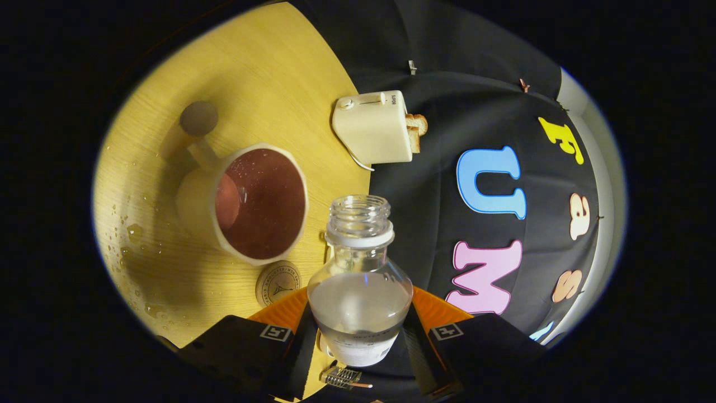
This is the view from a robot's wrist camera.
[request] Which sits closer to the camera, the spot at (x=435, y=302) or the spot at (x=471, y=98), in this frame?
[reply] spot at (x=435, y=302)
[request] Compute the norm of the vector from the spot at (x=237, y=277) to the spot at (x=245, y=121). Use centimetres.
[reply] 22.1
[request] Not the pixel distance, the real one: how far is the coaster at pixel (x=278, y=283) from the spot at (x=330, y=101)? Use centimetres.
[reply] 47.1
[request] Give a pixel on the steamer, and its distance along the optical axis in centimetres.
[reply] can't see any steamer
